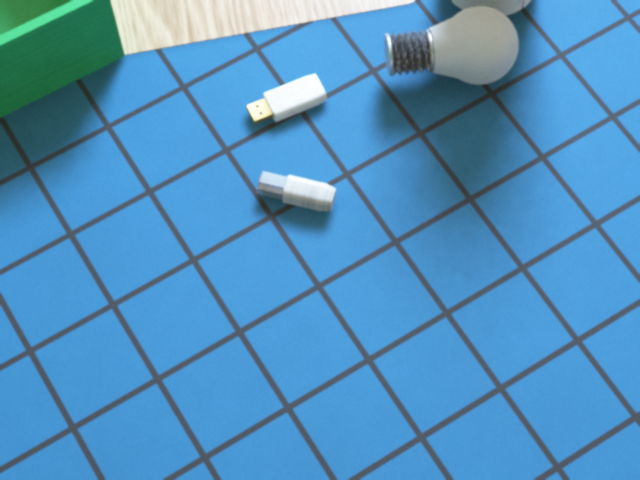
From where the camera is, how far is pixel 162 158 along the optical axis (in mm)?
754

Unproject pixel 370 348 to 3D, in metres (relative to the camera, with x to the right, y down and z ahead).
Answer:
(0.027, 0.059, 0.702)

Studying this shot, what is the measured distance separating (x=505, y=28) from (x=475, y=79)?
34mm

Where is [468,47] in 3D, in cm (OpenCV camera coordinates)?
(8.5, -11.0, 73.8)

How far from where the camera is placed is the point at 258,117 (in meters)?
0.76

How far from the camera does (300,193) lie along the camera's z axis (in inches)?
28.71

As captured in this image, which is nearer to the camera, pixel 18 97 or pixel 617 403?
pixel 617 403

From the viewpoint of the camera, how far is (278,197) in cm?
73.7

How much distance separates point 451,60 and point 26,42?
0.24 m

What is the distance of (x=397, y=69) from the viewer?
757 mm

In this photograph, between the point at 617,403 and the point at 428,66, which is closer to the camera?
the point at 617,403

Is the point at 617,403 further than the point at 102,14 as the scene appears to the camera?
No

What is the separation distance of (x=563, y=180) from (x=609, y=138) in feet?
0.13

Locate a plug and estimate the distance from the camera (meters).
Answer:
(288,100), 0.759 meters

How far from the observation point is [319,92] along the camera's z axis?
0.76 m

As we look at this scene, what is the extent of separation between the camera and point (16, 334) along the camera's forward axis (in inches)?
27.87

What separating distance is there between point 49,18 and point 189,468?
0.852 feet

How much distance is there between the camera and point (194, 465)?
676 mm
